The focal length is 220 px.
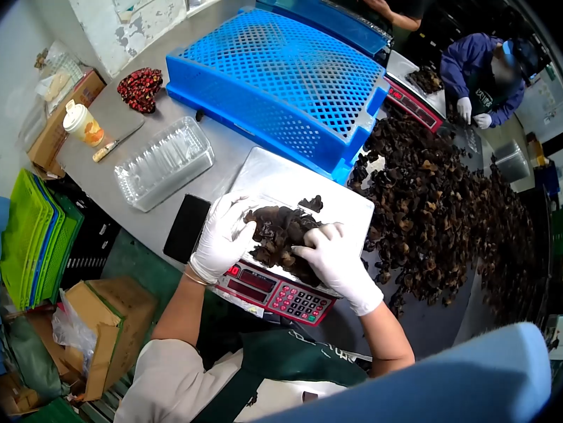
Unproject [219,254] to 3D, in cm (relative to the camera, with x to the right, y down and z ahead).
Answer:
(-8.5, 6.0, 28.8)

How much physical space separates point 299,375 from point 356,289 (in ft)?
0.50

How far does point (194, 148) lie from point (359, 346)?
0.67 meters

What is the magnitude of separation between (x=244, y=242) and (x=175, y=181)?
0.26 meters

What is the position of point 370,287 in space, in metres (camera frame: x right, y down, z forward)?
(0.144, 0.121, 0.311)

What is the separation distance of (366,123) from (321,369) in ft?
1.55

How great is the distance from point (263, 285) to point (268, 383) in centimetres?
23.5

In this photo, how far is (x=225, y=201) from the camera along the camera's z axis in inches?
12.38

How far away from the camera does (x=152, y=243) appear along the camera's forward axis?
1.496ft

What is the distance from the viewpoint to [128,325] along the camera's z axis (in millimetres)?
715

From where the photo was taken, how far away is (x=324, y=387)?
0.22 m

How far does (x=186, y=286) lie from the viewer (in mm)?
288

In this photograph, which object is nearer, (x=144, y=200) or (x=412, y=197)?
(x=144, y=200)

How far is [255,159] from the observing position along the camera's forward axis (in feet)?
1.40

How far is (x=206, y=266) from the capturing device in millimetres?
283

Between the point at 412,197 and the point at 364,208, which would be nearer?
the point at 364,208

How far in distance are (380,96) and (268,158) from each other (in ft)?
1.18

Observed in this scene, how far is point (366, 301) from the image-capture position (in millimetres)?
298

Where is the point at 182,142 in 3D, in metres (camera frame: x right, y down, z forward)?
(-0.233, -0.164, 0.457)

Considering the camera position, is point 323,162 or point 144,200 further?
point 323,162

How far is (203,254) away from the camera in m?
0.29
